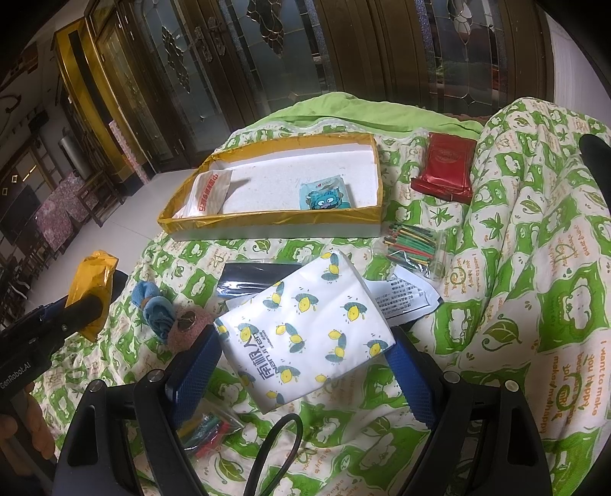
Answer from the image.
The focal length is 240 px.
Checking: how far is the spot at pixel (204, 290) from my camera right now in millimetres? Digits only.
243
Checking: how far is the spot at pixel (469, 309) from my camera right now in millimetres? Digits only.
130
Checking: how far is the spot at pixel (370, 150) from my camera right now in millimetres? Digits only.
327
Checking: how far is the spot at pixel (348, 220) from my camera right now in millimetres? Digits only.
219
